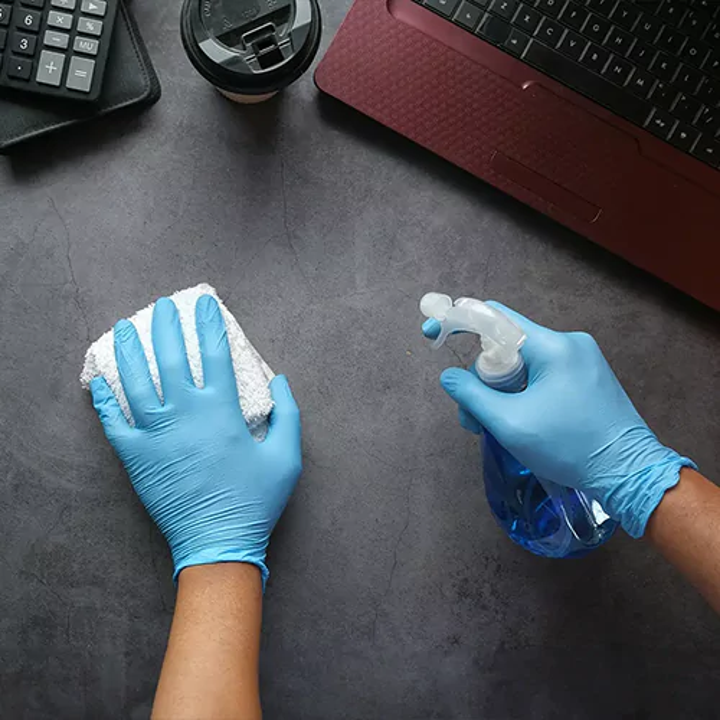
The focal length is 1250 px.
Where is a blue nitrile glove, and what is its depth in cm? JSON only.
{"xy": [200, 442], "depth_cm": 84.0}
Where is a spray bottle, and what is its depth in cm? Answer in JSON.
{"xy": [504, 474], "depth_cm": 87.3}
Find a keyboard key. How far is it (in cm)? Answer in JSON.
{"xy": [586, 82], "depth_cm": 86.4}
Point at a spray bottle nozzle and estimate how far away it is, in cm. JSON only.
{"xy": [484, 327], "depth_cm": 76.2}
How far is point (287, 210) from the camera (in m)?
0.894
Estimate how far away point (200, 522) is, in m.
0.849
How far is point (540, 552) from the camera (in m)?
0.884
